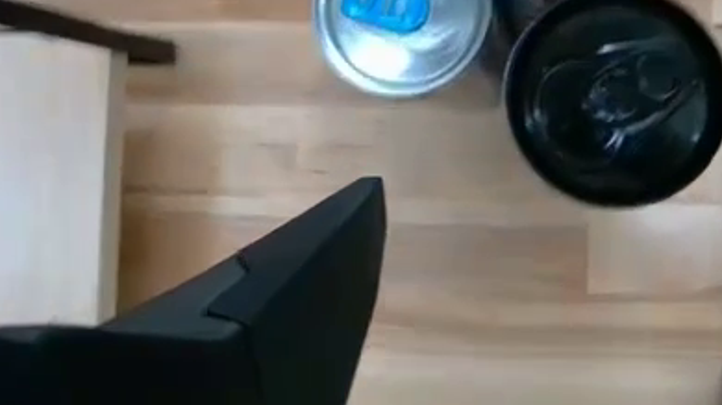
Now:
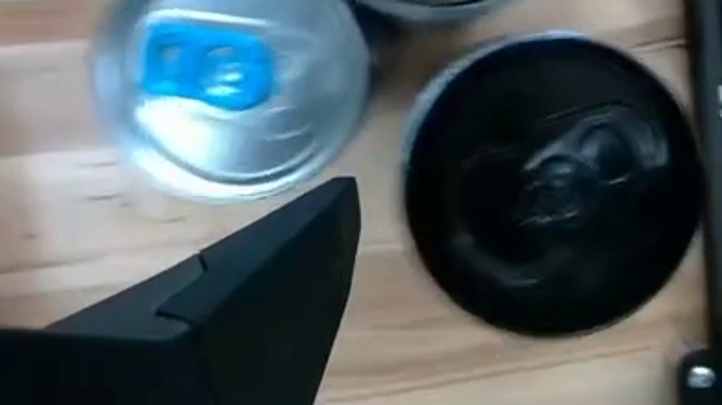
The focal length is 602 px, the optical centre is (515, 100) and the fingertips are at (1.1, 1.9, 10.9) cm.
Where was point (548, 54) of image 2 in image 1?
[622, 2]
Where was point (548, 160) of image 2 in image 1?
[612, 72]
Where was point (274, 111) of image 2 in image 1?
[428, 36]
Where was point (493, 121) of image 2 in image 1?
[575, 42]
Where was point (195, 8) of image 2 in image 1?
out of view
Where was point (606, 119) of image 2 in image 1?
[658, 50]
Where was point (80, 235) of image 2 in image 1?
[250, 173]
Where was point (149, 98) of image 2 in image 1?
[345, 21]
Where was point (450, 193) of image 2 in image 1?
[538, 90]
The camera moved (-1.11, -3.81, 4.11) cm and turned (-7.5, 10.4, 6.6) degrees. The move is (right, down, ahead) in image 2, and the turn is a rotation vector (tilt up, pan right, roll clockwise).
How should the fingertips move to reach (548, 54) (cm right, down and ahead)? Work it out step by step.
Match in image 1: (622, 2)
Lens distortion: small
Corrected for the turn = (622, 2) rotated by (7.5, -10.4, -6.6) degrees = (497, -85)
Shift in y = -85 - 54 = -139 px
Pixels from centre = -85 - 100 = -185 px
Depth = (focal length * move down - pixels from centre * move ahead) / shift = (602 * (-3.81) - (-185) * 4.11) / (-139) = (-2293.62 - (-760.35)) / (-139) = -1533.27 / (-139) = 11.0 cm
Right of the camera = (x - centre x) * depth / focal length = (548 - 515) * 11.0 / 602 = 0.6 cm
Down from the camera = (y - centre y) * depth / focal length = (54 - 100) * 11.0 / 602 = -0.8 cm
From the fingertips = (right, down, depth) - fingertips = (0.6, -0.8, 11.0) - (1.1, 1.9, 10.9) = (-0.5, -2.7, 0.1) cm
Would closing now pinch that exact spot? no
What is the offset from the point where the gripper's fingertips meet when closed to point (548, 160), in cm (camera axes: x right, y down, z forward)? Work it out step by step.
Match in image 1: (612, 72)
Lens distortion: small
Corrected for the turn = (612, 72) rotated by (7.5, -10.4, -6.6) degrees = (494, -12)
Shift in y = -12 - 160 = -172 px
Pixels from centre = -12 - 100 = -112 px
Depth = (focal length * move down - pixels from centre * move ahead) / shift = (602 * (-3.81) - (-112) * 4.11) / (-172) = (-2293.62 - (-460.32)) / (-172) = -1833.3 / (-172) = 10.7 cm
Right of the camera = (x - centre x) * depth / focal length = (548 - 515) * 10.7 / 602 = 0.6 cm
Down from the camera = (y - centre y) * depth / focal length = (160 - 100) * 10.7 / 602 = 1.1 cm
From the fingertips = (right, down, depth) - fingertips = (0.6, 1.1, 10.7) - (1.1, 1.9, 10.9) = (-0.5, -0.8, -0.2) cm
Would closing now pinch that exact spot? yes
